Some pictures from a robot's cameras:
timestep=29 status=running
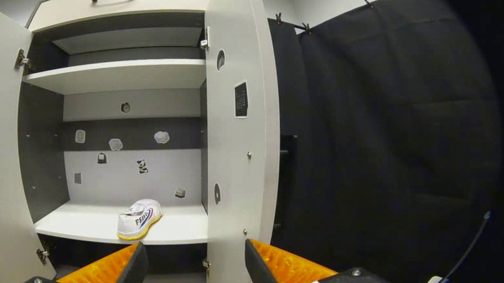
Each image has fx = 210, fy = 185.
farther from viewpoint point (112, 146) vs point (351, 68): point (351, 68)
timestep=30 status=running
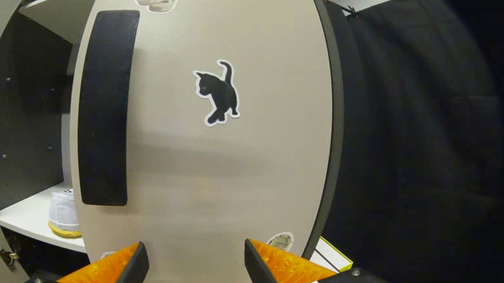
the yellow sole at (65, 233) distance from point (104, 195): 8.9 in
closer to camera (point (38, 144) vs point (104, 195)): point (104, 195)
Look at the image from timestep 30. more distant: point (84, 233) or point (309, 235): point (309, 235)
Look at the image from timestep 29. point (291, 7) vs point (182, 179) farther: point (291, 7)
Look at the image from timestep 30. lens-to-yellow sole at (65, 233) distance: 7.1 in
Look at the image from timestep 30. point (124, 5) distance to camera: 4.6 in
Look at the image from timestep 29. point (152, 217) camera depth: 18.1 in
